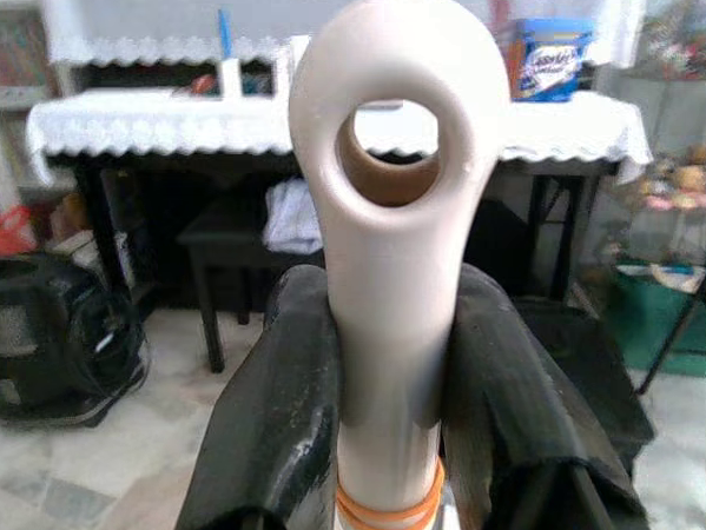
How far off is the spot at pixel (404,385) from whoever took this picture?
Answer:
0.078 m
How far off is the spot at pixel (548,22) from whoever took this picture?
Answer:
0.997 m
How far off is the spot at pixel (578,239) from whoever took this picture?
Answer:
1.215 m
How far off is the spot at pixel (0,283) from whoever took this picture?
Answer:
1.023 m
